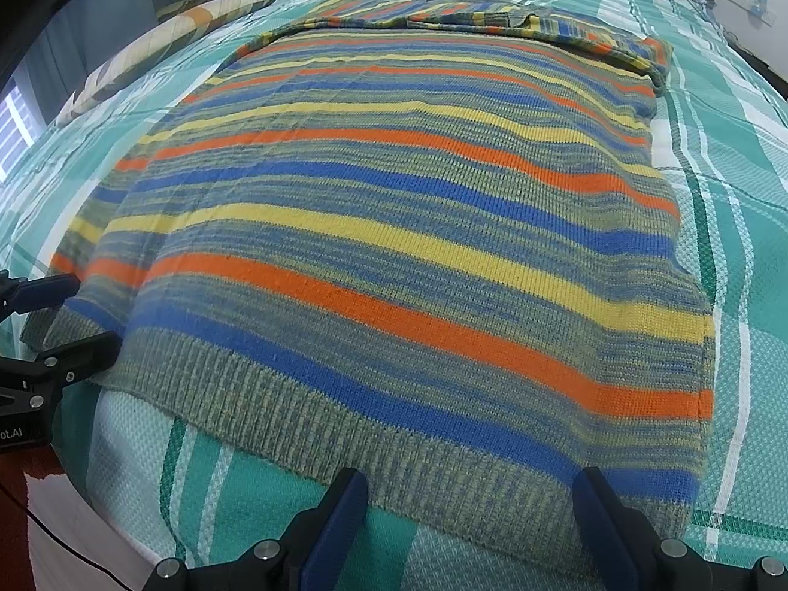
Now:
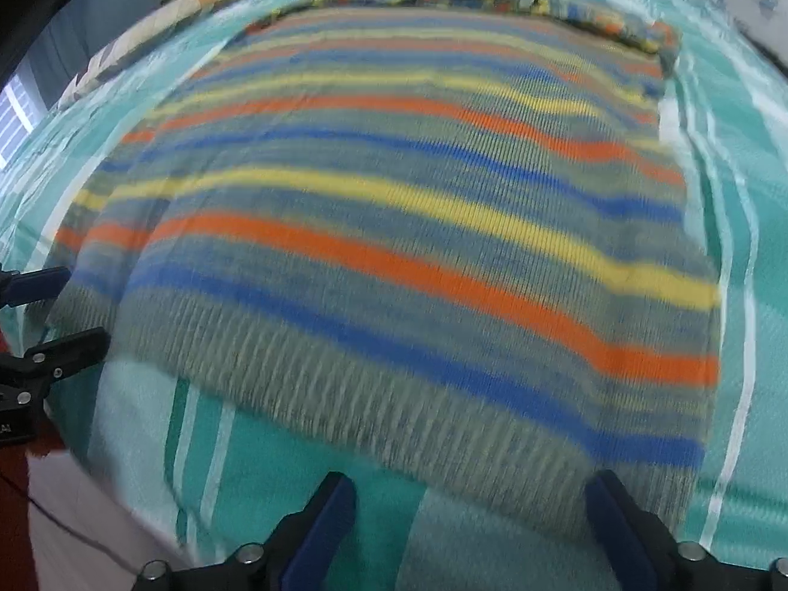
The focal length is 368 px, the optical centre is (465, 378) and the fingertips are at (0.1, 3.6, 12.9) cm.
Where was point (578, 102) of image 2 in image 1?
[568, 128]
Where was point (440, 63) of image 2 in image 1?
[429, 91]
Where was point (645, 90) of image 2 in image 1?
[637, 110]
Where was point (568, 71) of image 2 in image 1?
[559, 94]
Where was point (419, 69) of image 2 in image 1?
[408, 98]
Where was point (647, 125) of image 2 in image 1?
[639, 148]
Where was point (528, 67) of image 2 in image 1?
[518, 92]
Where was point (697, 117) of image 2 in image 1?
[689, 136]
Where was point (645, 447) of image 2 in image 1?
[637, 480]
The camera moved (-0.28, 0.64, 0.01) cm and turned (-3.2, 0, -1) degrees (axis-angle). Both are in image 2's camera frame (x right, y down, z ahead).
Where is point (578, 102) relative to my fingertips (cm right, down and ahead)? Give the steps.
Match in image 1: (568, 128)
Lens distortion: too large to triangulate
Depth by eye ≈ 13.4 cm
Right of the camera ≈ 5.4 cm
Down from the camera ≈ -13.2 cm
Offset = (right, down, depth) − fingertips = (5.4, -13.2, 13.4) − (0.1, 3.6, 12.9) = (5.3, -16.8, 0.5) cm
If I closed now, would that point be between the fingertips? no
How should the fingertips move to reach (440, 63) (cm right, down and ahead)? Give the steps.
Match in image 1: (429, 91)
Lens distortion: too large to triangulate
Depth by eye ≈ 14.0 cm
Right of the camera ≈ -1.3 cm
Down from the camera ≈ -16.5 cm
Offset = (right, down, depth) − fingertips = (-1.3, -16.5, 14.0) − (0.1, 3.6, 12.9) = (-1.4, -20.1, 1.1) cm
If I closed now, would that point be between the fingertips? no
